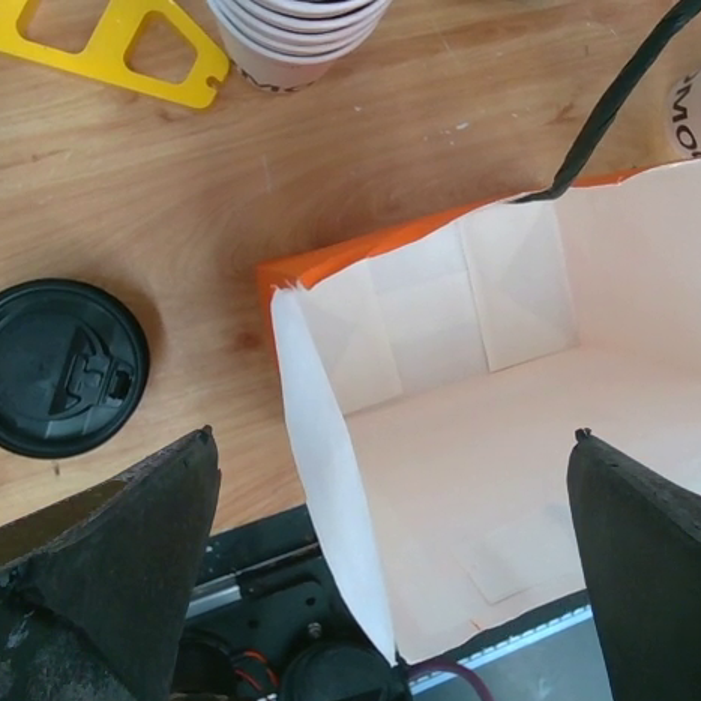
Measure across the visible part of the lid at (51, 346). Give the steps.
Physical size ~ 9.4 cm
Edges: (51, 279), (51, 457)
Size in the image = 457 - 279 = 178 px
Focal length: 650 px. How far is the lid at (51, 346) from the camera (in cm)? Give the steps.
Distance from the camera = focal length * physical size / size in the image = 650 * 9.4 / 178 = 34.3 cm
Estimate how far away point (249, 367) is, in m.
0.415
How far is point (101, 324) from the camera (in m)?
0.349
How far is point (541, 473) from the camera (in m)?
0.266
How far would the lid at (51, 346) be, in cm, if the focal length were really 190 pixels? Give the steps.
Distance from the camera = focal length * physical size / size in the image = 190 * 9.4 / 178 = 10.0 cm
